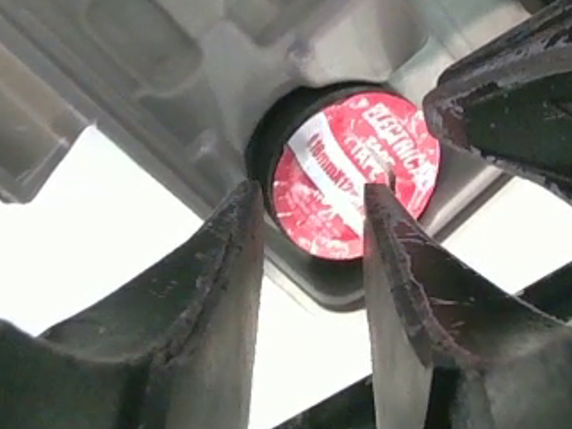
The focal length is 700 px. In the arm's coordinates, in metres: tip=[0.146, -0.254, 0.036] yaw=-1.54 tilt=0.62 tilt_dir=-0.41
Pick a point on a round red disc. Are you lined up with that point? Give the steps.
Round red disc: at (364, 137)
Going straight down, the gripper lands at: (300, 185)
Error right in the picture ≈ 0.015 m
Error up in the picture ≈ 0.009 m
Picture right, in the arm's axes = (cos(yaw), sin(yaw)) = (cos(-1.54), sin(-1.54)) = (0.031, -1.000)
Picture up, in the arm's axes = (-sin(yaw), cos(yaw)) = (1.000, 0.031)
Move = error right × picture right + error up × picture up = 0.015 × (0.031, -1.000) + 0.009 × (1.000, 0.031) = (0.009, -0.015) m
New position = tip + move = (0.146, -0.254) + (0.009, -0.015) = (0.155, -0.269) m
Distance to move = √(0.009² + (-0.015)²) = 0.017 m
Lined up (within 0.02 m)? 0.017 < 0.02, so yes
